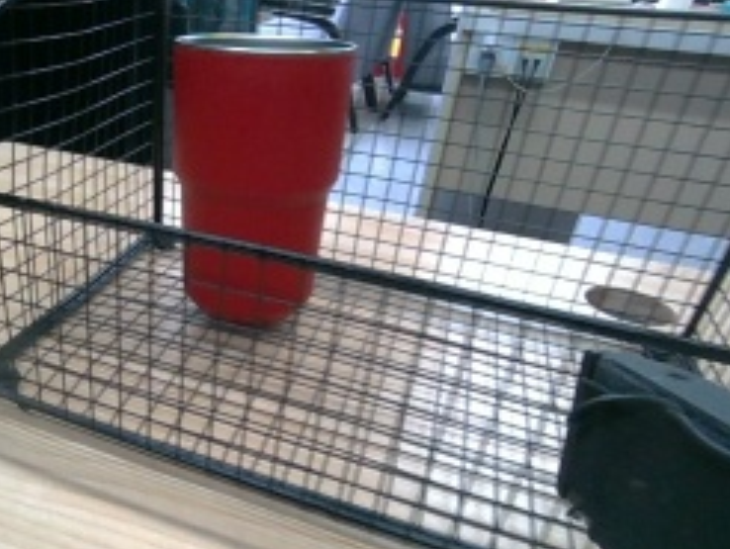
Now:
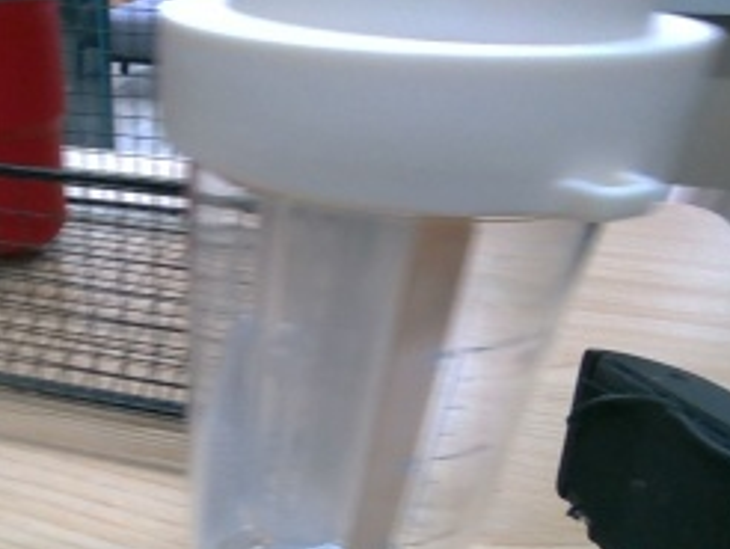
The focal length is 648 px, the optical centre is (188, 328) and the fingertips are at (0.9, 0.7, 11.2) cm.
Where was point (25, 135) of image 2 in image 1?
[290, 206]
